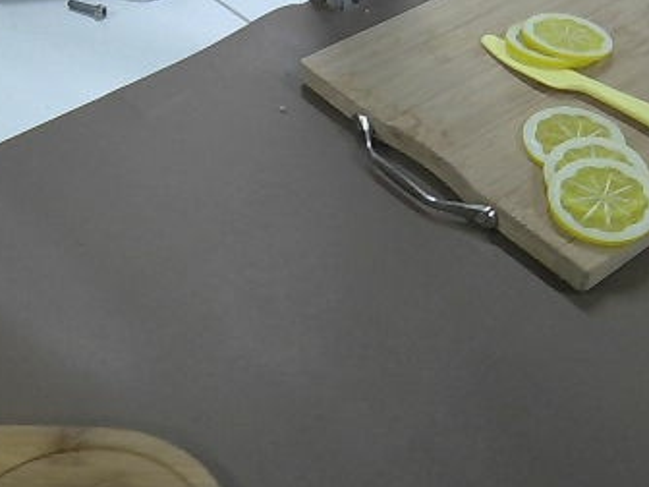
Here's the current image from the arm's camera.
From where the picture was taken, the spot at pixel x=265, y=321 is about 44.5 cm away.
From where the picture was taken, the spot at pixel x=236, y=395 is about 41.5 cm away.
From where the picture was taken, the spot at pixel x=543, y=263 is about 46.3 cm away.
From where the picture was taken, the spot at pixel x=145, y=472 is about 38.0 cm away.
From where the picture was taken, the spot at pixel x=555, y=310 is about 44.6 cm away.
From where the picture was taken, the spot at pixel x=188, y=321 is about 44.6 cm away.
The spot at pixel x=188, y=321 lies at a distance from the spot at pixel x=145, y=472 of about 8.8 cm.
